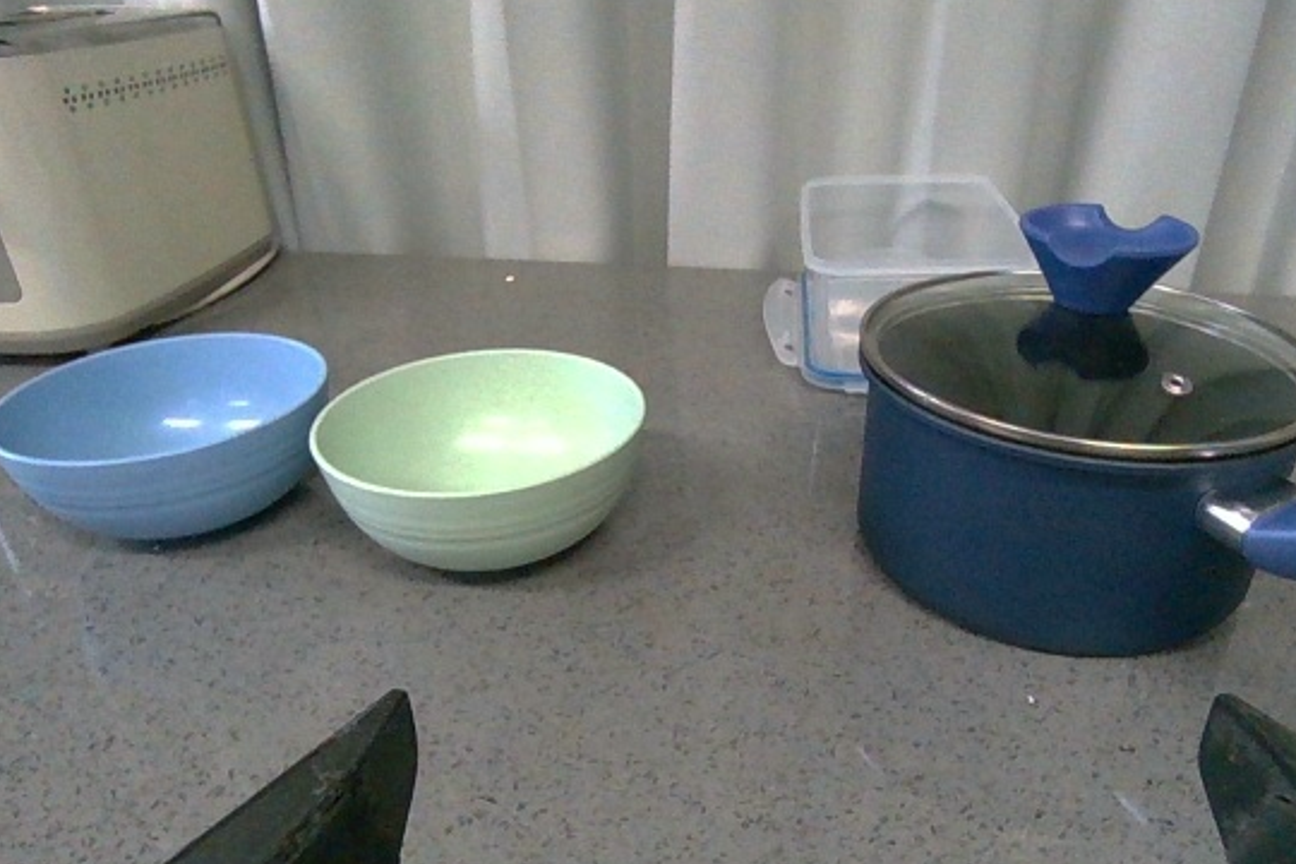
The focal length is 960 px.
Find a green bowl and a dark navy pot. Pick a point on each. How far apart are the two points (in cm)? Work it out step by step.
Green bowl: at (483, 457), depth ≈ 44.3 cm
Dark navy pot: at (1088, 476), depth ≈ 30.2 cm
Difference in the image plane ≈ 22.5 cm
Depth difference = 44.3 − 30.2 = 14.1 cm
Total distance = √(difference in the image plane² + depth difference²) = √(22.5² + 14.1²) = 26.6 cm
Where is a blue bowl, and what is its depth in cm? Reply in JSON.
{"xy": [154, 430], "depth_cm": 45.5}
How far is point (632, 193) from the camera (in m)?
0.748
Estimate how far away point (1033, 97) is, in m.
0.655
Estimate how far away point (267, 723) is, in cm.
31.9
